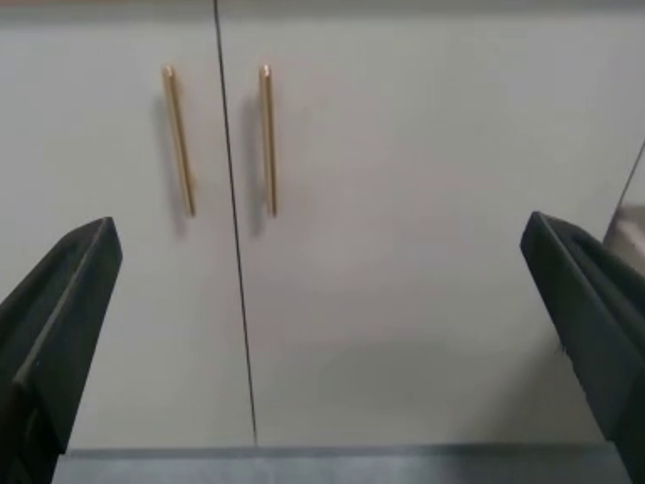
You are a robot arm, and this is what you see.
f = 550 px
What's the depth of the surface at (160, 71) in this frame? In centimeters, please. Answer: around 45.1cm
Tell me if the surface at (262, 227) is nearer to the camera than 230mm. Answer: no
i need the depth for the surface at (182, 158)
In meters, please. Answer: around 0.474m
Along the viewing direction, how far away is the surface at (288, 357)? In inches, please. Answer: around 27.0in
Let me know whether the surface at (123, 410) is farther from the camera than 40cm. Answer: yes
